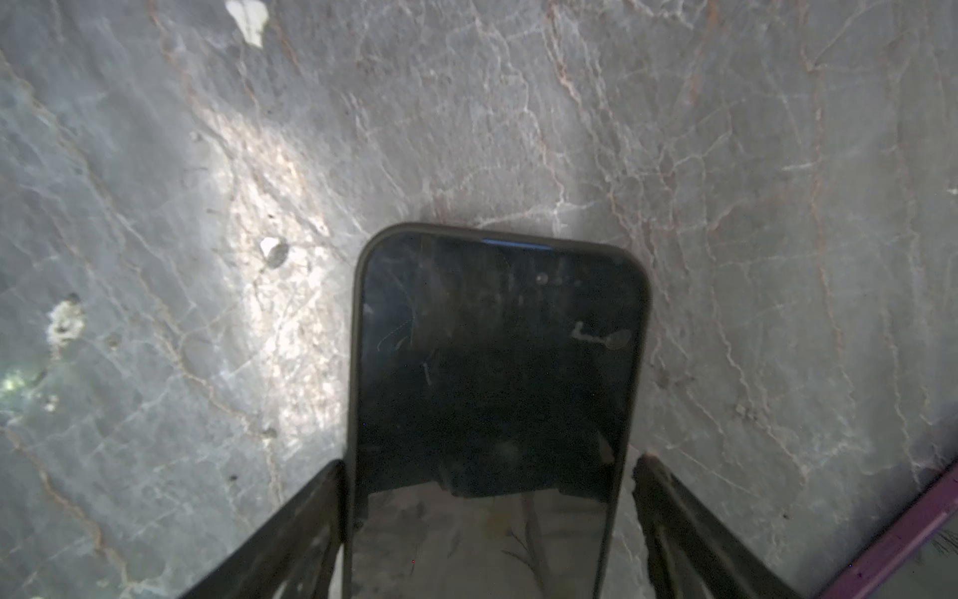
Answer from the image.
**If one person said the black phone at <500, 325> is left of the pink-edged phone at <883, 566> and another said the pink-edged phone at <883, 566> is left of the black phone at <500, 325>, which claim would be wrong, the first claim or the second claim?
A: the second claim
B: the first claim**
A: the second claim

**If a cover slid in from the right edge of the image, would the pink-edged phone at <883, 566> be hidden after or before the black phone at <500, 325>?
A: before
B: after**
A: before

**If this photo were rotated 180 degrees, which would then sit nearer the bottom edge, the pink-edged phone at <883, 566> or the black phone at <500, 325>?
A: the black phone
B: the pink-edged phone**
A: the black phone

